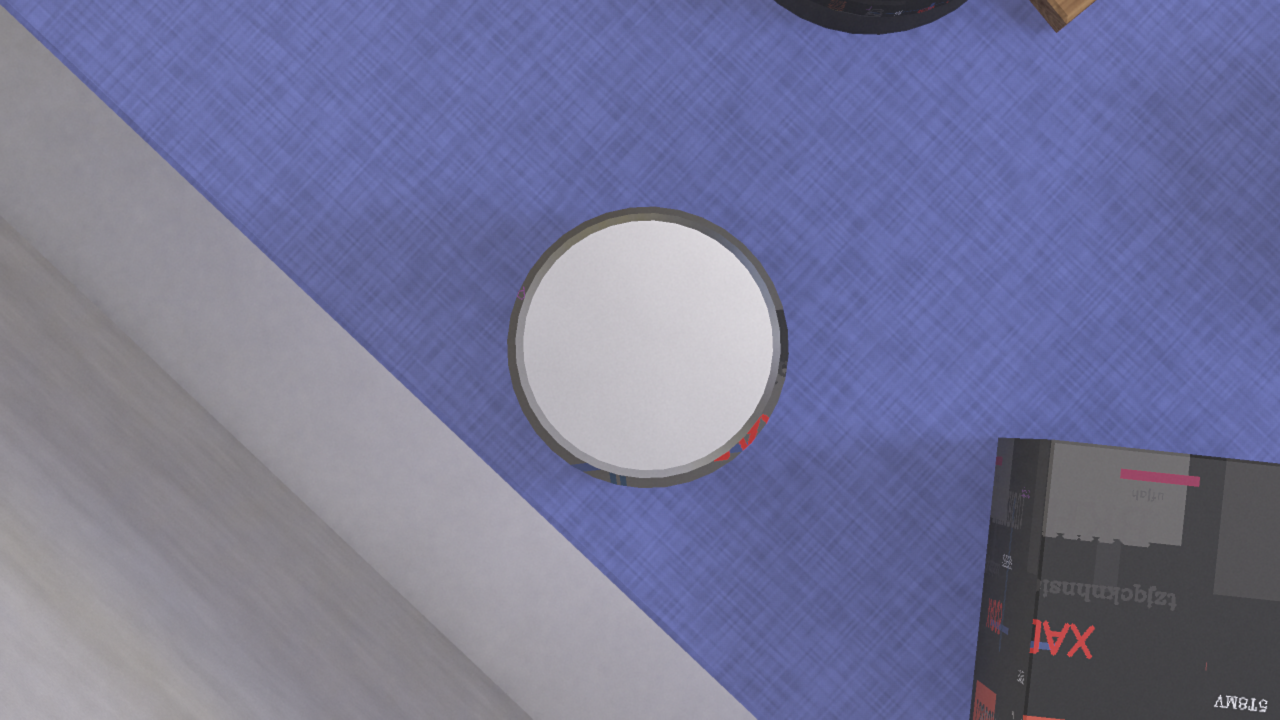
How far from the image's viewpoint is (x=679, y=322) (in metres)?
0.792

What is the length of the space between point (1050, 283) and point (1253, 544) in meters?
0.142

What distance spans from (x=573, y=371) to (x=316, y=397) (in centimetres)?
86.8

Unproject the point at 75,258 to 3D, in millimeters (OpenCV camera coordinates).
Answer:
(-292, -53, 1648)

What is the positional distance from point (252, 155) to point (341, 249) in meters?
0.037

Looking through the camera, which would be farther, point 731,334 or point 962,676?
point 962,676

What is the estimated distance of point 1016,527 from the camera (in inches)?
32.86

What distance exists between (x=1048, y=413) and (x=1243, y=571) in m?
0.130

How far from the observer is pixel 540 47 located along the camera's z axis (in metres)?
0.903

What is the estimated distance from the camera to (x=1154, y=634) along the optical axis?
780 millimetres

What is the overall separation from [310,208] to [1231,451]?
0.269m

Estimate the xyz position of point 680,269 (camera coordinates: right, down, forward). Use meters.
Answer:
(0.010, -0.023, 0.792)

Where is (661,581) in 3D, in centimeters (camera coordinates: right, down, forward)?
(0.6, 6.3, 90.0)

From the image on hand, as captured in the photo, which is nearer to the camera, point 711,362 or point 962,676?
point 711,362

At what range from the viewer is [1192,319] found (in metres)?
0.901

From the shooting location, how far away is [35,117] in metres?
1.649

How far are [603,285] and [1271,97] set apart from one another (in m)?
0.225

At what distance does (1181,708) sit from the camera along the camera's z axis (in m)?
0.780

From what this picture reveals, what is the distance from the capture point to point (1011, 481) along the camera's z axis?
2.810ft

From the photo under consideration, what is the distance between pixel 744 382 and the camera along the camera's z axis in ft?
2.596
